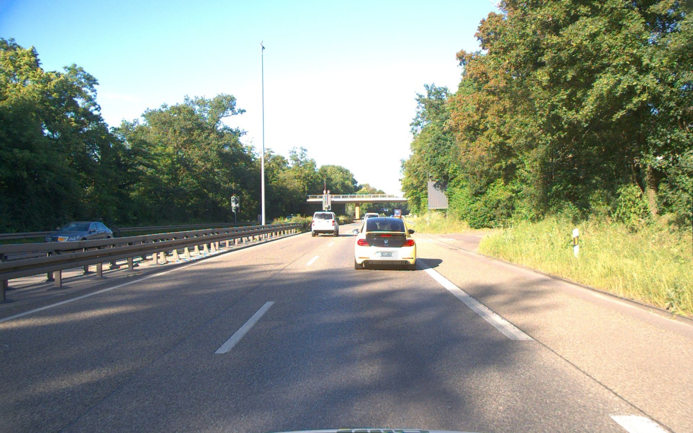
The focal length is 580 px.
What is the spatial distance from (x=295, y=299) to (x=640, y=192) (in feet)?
40.0

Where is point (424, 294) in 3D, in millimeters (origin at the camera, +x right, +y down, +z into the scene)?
(1461, 1563, 11784)

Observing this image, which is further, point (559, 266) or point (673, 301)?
point (559, 266)

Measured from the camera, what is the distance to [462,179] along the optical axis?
1975 inches

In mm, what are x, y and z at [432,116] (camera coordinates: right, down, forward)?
(8418, -9573, 60653)

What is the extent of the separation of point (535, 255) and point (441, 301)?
25.2 feet

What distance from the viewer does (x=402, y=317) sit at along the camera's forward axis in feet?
29.9

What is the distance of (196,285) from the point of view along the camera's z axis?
42.2ft

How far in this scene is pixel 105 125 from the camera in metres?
57.8

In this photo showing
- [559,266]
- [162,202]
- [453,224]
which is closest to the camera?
[559,266]

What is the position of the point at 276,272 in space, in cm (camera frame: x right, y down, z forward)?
(-206, 156, 1591)

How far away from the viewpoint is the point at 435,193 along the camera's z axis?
61.3 metres

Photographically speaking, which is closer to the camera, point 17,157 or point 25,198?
point 17,157

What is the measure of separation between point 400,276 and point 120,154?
157ft

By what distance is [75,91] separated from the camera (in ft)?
150

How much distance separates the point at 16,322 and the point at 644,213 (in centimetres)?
1891

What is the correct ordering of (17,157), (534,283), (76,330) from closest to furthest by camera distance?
(76,330) → (534,283) → (17,157)

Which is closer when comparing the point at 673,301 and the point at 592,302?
the point at 673,301

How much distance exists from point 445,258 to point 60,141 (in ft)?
110

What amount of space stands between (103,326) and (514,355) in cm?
552

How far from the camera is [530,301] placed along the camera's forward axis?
35.6 ft

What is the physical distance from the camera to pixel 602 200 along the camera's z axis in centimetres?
2055

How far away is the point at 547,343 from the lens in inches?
285
